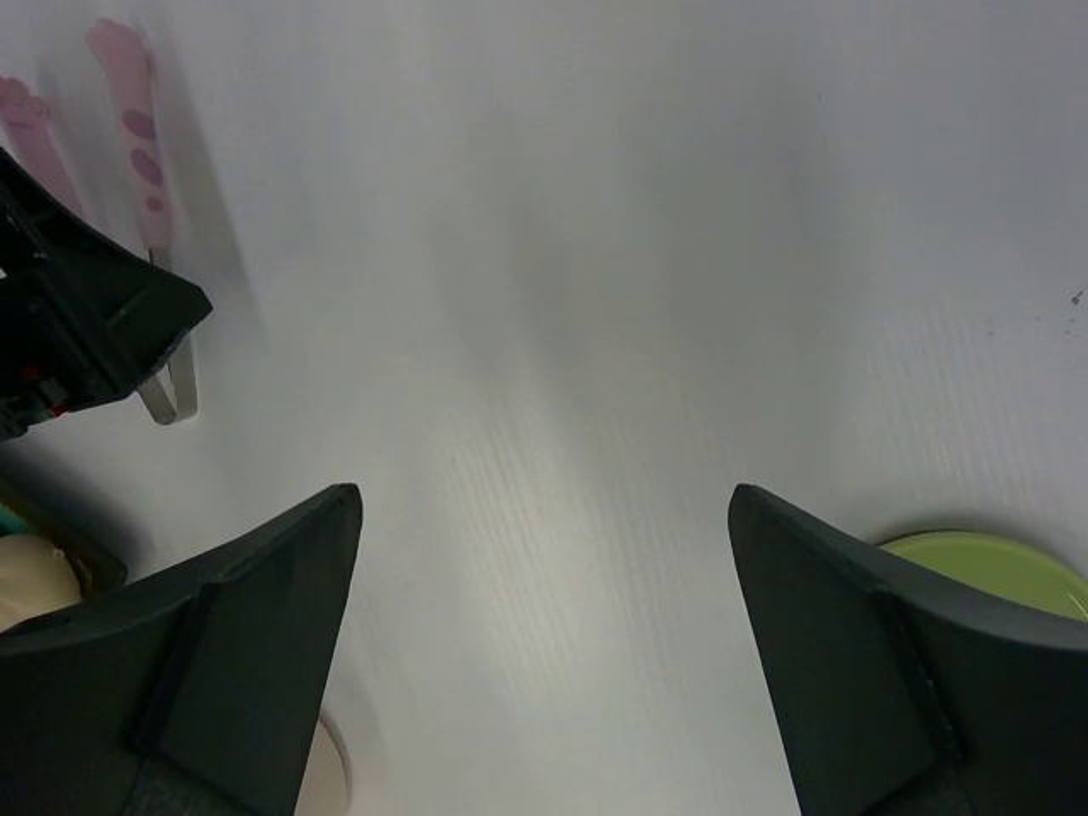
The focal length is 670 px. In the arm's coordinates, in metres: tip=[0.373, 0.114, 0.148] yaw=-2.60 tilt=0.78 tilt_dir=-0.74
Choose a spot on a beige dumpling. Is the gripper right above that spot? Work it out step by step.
Beige dumpling: pixel (39, 585)
Where the gripper would land: (635, 421)
Gap right in the picture ≈ -0.293 m
Gap up in the picture ≈ -0.087 m
Picture right, in the arm's axes = (cos(yaw), sin(yaw)) = (cos(-2.60), sin(-2.60)) = (-0.857, -0.516)
Picture up, in the arm's axes = (-sin(yaw), cos(yaw)) = (0.516, -0.857)
Move = gap right * picture right + gap up * picture up = -0.293 * (-0.857, -0.516) + (-0.087) * (0.516, -0.857) = (0.206, 0.226) m
Goal = tip + move = (0.373, 0.114) + (0.206, 0.226) = (0.579, 0.340) m
Length of the move = sqrt(0.206^2 + 0.226^2) = 0.306 m
Lined up (within 0.02 m)? 0.306 >= 0.02, so no
